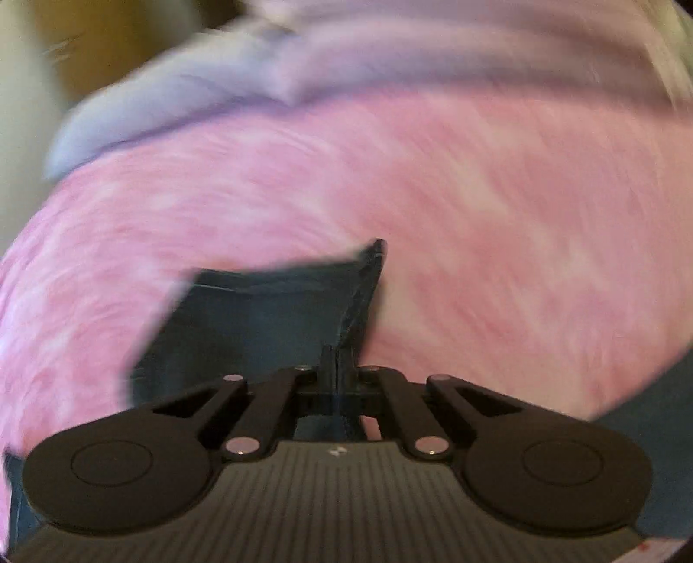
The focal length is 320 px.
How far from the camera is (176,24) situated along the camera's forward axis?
1734 millimetres

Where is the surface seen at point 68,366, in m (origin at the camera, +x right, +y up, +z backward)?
(-0.271, -0.088, -0.229)

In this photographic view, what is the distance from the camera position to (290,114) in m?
0.447

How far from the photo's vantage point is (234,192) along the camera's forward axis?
346 millimetres

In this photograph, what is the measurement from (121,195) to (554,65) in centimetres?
72.7

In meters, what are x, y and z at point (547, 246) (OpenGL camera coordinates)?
(0.171, 0.027, -0.227)

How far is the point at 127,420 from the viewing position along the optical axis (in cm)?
6.1

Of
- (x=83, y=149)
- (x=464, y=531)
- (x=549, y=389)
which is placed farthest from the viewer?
(x=83, y=149)

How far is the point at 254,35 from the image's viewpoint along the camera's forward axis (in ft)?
1.219

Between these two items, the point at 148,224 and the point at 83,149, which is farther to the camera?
the point at 83,149

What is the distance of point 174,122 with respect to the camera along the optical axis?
0.503 metres

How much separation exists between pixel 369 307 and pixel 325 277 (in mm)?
40

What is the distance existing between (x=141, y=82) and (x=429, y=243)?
581mm

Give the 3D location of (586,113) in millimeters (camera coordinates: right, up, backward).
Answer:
(389, 261, -349)

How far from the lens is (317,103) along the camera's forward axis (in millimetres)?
445

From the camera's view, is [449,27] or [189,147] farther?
[189,147]

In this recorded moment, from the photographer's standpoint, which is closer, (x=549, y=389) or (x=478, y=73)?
(x=549, y=389)

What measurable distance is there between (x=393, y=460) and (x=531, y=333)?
17.5 centimetres

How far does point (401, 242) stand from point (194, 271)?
0.187 metres

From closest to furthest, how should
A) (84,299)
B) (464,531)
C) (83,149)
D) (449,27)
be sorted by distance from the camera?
(464,531) → (84,299) → (449,27) → (83,149)

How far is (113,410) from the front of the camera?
0.197 meters

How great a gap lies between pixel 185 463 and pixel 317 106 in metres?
0.494

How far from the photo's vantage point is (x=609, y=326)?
174 millimetres
